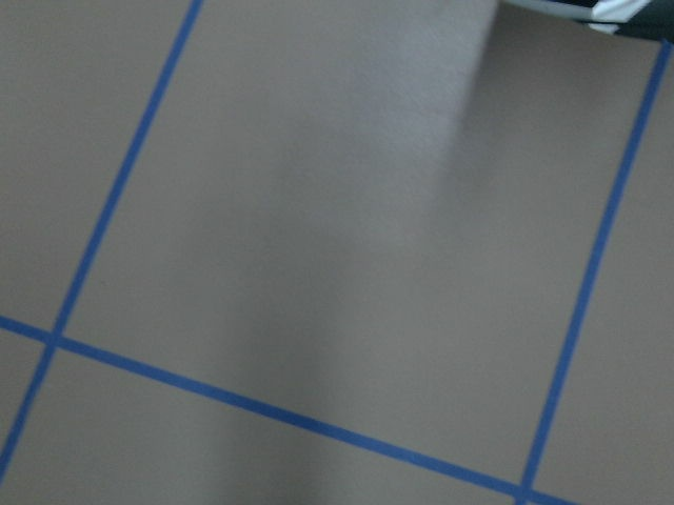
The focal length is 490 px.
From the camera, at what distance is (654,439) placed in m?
0.401

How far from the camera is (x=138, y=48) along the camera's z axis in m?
0.423

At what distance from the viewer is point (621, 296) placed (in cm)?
40.9

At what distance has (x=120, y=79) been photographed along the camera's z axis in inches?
16.55

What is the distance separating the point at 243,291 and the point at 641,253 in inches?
13.34

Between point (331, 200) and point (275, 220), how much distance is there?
0.050m

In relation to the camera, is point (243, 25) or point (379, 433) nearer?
point (379, 433)

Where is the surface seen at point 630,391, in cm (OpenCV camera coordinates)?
(24.4, 11.8, 40.3)

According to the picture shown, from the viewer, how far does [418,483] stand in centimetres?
39.7

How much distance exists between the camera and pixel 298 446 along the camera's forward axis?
15.68 inches

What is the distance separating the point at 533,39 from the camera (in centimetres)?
42.6

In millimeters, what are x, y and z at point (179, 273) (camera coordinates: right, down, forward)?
(-132, 19, 408)

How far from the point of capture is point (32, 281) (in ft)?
1.326

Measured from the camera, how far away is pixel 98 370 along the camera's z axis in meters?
0.400

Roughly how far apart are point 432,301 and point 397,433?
0.113 m

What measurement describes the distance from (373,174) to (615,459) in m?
0.310

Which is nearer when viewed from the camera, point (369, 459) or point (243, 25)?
point (369, 459)

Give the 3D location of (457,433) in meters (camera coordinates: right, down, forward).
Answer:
(0.099, 0.151, 0.400)

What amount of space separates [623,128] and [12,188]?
527mm

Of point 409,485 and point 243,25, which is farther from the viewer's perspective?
point 243,25

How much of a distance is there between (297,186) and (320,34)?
0.450 feet
